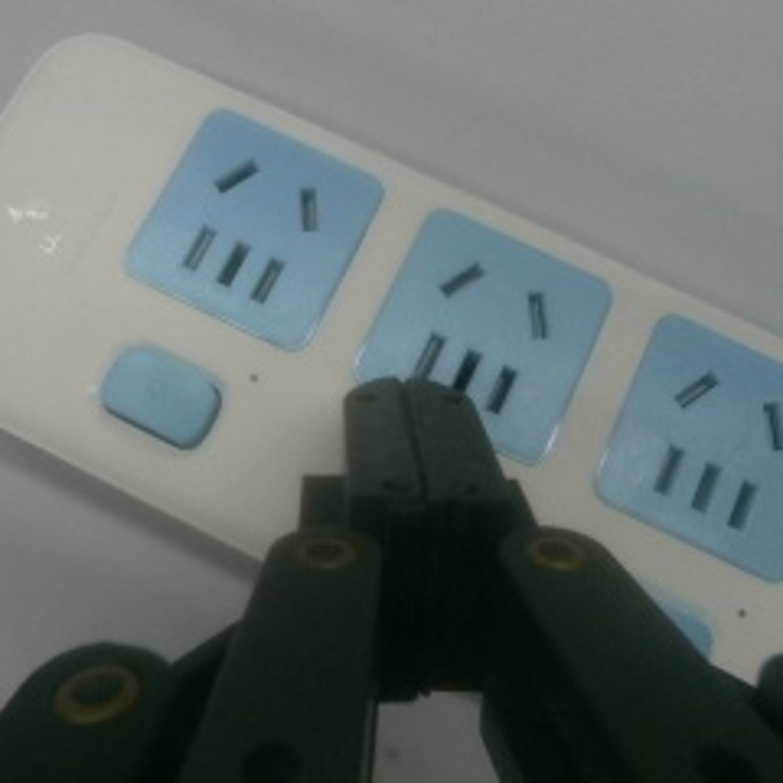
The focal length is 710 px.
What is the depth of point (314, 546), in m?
0.072
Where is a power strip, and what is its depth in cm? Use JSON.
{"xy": [187, 265], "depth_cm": 11.7}
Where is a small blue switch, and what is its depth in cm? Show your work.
Position in the image: (158, 393)
Edges: (113, 368), (214, 422)
Apparent size = √((214 - 113)² + (422 - 368)²) = 115 px
Physical size ≈ 1.8 cm
Depth = focal length × physical size / apparent size = 710 × 1.8 / 115 = 11.1 cm
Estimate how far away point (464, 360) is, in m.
0.114
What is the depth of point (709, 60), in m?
0.161
